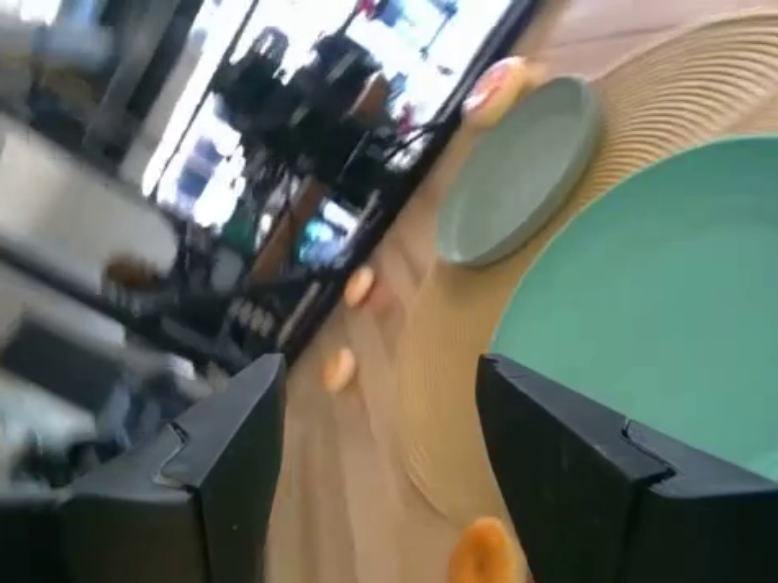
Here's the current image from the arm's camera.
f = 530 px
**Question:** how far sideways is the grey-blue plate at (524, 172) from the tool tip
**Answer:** 148 mm to the right.

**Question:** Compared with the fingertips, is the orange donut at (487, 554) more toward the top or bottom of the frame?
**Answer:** Bottom.

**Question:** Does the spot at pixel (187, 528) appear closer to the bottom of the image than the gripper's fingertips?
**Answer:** Yes.

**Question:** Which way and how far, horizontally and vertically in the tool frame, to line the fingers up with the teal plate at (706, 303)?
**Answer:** 157 mm to the right / 34 mm down.

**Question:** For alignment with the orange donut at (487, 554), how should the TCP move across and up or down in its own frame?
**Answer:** 62 mm to the right / 158 mm down.

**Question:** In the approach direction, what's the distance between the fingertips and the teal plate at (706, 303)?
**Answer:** Roughly 129 mm.

